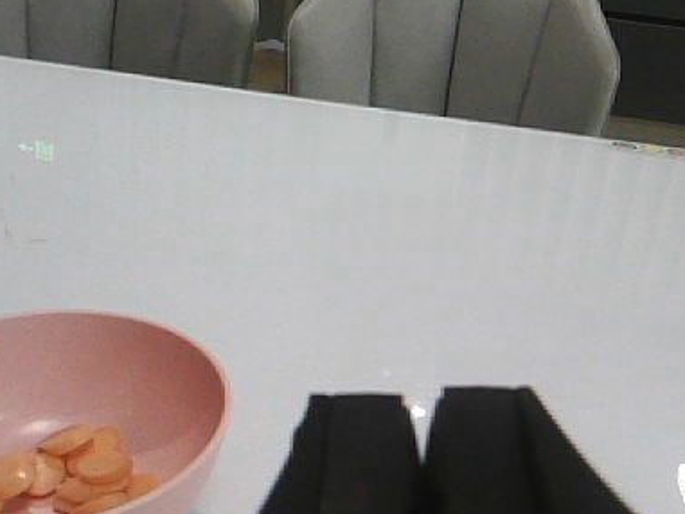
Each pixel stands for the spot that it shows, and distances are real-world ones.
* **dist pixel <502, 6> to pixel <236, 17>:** 39cm
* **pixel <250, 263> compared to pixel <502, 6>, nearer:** pixel <250, 263>
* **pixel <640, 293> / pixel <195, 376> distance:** 34cm
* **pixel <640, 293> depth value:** 60cm
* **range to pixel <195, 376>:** 38cm
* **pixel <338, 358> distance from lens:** 49cm
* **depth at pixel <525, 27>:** 126cm
